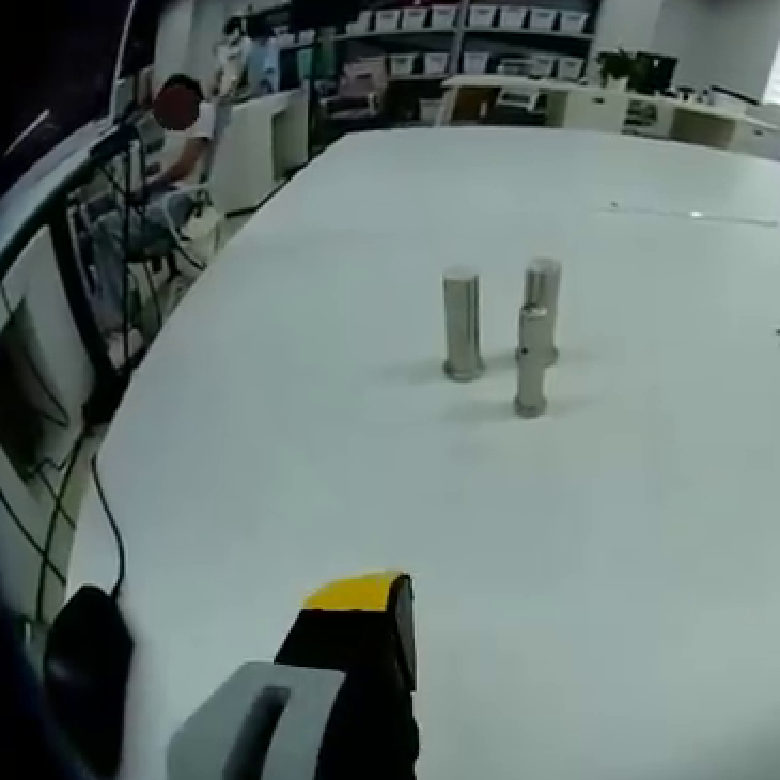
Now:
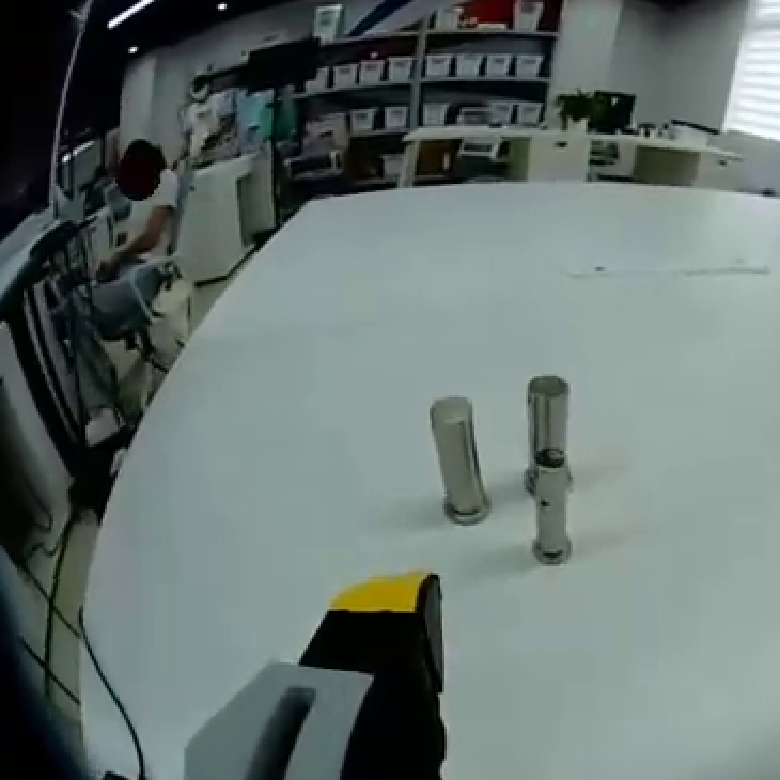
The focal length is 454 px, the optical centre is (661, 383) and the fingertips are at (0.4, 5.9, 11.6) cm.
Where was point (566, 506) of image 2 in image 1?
[545, 371]
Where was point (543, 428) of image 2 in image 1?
[536, 296]
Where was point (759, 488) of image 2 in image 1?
[725, 388]
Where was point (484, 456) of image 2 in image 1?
[483, 326]
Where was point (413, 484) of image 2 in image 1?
[416, 350]
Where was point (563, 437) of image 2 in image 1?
[552, 304]
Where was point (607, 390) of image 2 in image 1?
[603, 295]
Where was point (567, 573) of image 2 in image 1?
[541, 426]
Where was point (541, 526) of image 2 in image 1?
[521, 382]
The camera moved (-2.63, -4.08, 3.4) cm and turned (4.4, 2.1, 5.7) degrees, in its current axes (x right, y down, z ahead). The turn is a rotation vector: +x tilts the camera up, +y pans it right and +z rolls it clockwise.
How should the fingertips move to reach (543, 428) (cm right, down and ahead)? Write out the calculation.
Match in image 1: (536, 296)
Lens distortion: small
Without the rotation = (536, 296) rotated by (-4.4, -2.1, -5.7) degrees = (513, 344)
Disparity in y = 344 - 428 = -84 px
Pixels from centre = 344 - 383 = -39 px
Depth = (focal length * move down - pixels from centre * move ahead) / disparity = (454 * (-4.08) - (-39) * 3.4) / (-84) = (-1852.32 - (-132.6)) / (-84) = -1719.72 / (-84) = 20.5 cm
Right of the camera ≈ -5.5 cm
Down from the camera ≈ 2.1 cm
Offset = (right, down, depth) - fingertips = (-5.5, 2.1, 20.5) - (0.4, 5.9, 11.6) = (-5.9, -3.8, 8.9) cm
If I closed now, would that point be between the fingertips? no
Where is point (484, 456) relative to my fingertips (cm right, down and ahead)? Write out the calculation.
Match in image 1: (483, 326)
Lens distortion: too large to triangulate
Depth ≈ 24.7 cm
Right of the camera ≈ -10.3 cm
Down from the camera ≈ 4.2 cm
Offset = (right, down, depth) - fingertips = (-10.3, 4.2, 24.7) - (0.4, 5.9, 11.6) = (-10.7, -1.7, 13.1) cm
If I closed now, would that point be between the fingertips? no
